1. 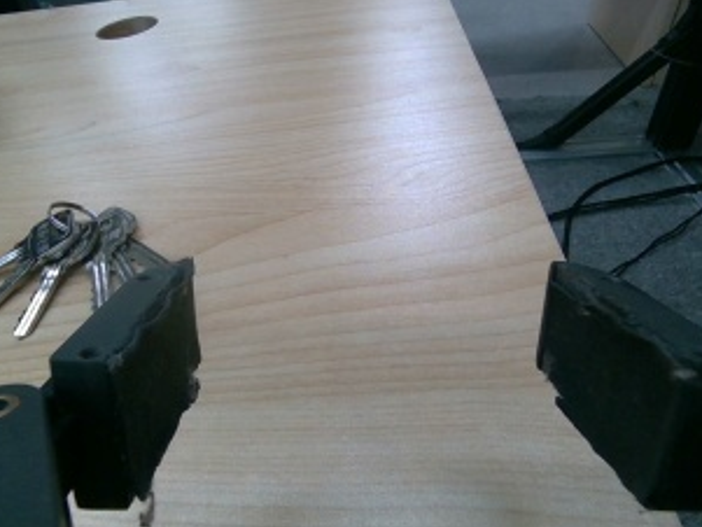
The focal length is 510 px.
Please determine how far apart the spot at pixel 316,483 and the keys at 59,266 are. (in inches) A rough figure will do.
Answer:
5
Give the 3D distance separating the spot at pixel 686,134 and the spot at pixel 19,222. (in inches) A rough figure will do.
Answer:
56
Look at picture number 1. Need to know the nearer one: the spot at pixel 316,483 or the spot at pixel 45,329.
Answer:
spot at pixel 316,483
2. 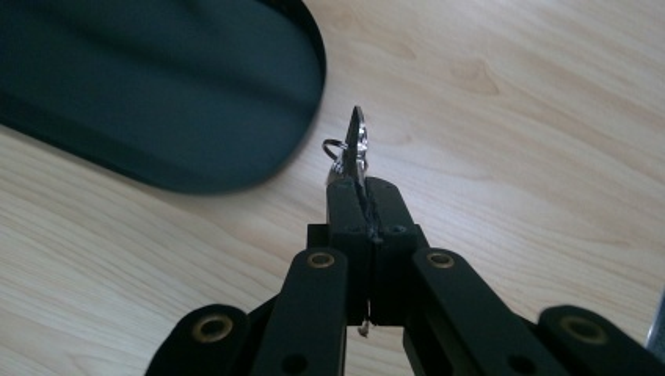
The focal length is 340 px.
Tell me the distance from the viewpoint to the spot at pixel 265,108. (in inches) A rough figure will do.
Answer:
9
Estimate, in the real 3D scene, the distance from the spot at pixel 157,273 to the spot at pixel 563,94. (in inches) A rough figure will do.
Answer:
12
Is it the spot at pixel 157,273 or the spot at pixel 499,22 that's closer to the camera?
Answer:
spot at pixel 157,273
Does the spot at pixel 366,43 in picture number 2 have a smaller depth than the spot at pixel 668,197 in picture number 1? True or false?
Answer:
true
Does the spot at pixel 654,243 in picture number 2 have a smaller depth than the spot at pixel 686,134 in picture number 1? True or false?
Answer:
true
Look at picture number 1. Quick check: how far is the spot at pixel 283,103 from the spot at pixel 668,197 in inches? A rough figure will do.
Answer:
45
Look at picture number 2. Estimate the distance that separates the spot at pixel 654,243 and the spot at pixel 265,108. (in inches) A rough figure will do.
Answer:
12
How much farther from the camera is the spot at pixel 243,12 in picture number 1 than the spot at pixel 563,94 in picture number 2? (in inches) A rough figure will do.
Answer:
5
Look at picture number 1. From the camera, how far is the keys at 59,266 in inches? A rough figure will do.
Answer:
7
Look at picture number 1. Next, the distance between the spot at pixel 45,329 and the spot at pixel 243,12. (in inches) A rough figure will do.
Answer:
12
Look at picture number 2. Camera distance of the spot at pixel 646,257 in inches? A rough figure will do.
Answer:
10
